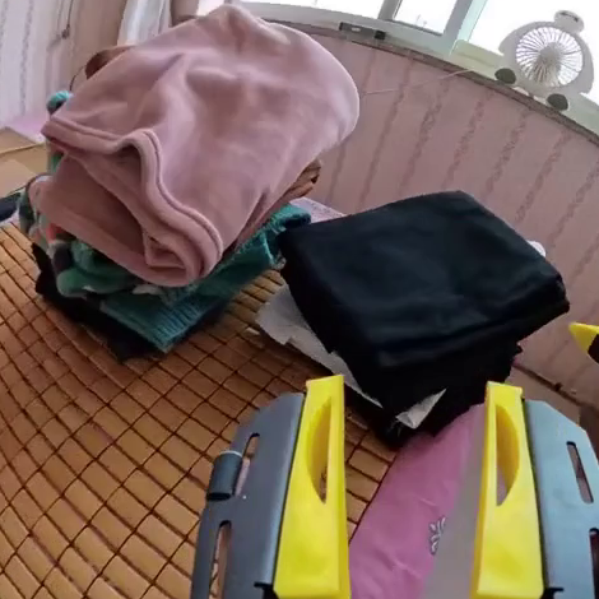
Between the spot at (279,388) and the spot at (267,247), how much farther out is the latter (millimeters)?
Answer: 89 mm
Checking: how far is the spot at (346,354) from my camera right now (millimeters)?
Answer: 386 mm
I want to know how far the spot at (121,583) is from the camera. In millimeters, please.
Answer: 231 mm
Estimate the distance that separates the spot at (121,583) and the spot at (279,388). In millimeters, please.
Answer: 263 mm
If I drew a straight line from the spot at (267,247) to the spot at (346,354), how long would it be (millimeters)?
Answer: 200 mm
